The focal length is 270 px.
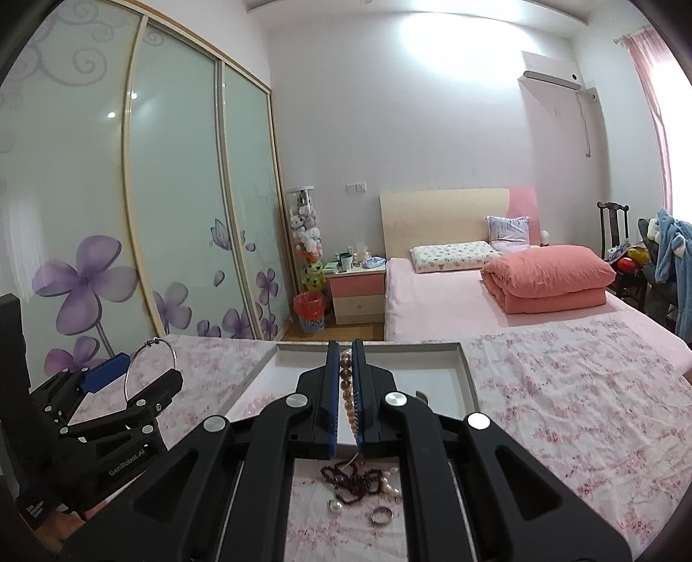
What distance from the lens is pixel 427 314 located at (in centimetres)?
126.2

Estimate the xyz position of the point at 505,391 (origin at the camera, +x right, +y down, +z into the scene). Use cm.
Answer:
(22.7, 15.8, 30.5)

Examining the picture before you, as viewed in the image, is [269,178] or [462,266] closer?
[462,266]

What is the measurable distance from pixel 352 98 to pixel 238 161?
1206 mm

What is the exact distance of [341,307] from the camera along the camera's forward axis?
2202 millimetres

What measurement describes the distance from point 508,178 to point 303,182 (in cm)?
190.0

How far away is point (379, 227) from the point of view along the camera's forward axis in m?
2.315

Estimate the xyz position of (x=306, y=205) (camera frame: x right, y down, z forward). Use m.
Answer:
(-0.329, -0.633, 2.164)

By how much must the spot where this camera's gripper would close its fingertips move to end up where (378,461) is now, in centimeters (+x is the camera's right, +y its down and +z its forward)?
(3.5, 16.4, 11.5)

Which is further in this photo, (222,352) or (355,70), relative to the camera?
(355,70)

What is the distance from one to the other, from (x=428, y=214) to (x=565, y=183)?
1554 millimetres

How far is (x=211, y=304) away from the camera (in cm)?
136.0

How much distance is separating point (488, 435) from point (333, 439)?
0.043 m

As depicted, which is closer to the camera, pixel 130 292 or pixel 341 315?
pixel 130 292

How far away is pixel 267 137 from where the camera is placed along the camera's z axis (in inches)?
81.86

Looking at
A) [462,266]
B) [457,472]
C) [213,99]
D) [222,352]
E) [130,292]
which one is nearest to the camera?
[457,472]

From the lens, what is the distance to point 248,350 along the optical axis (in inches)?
20.73

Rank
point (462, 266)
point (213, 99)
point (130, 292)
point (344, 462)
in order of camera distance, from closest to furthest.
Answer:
point (344, 462), point (130, 292), point (213, 99), point (462, 266)

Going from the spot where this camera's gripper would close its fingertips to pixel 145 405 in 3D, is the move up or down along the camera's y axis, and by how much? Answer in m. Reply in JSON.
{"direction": "down", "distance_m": 0.037}

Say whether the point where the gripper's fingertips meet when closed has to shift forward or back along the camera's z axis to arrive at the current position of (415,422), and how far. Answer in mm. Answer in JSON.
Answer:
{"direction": "back", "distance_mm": 65}

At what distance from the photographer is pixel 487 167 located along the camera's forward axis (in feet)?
6.525

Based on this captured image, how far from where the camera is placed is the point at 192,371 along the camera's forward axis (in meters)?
0.453

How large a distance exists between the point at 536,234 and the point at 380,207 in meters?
1.481

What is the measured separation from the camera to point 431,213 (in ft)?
7.029

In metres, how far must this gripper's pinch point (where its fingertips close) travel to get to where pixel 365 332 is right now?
1.972

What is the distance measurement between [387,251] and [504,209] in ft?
3.733

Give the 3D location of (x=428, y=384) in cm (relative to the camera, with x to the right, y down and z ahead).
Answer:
(12.2, 15.3, 36.2)
